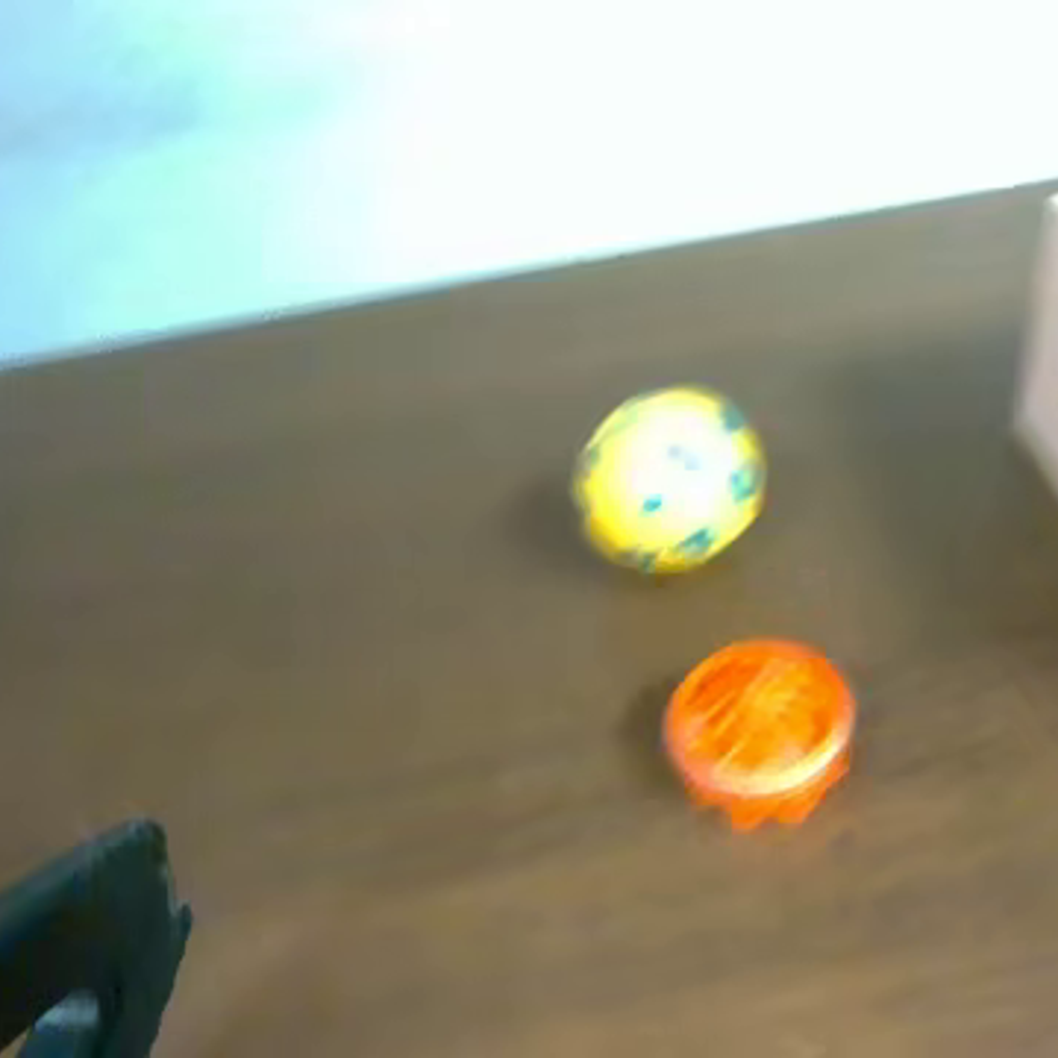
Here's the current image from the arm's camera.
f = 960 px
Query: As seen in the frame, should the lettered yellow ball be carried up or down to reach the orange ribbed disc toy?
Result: down
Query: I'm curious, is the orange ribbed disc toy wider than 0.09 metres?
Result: no
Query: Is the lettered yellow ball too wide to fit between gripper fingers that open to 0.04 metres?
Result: yes
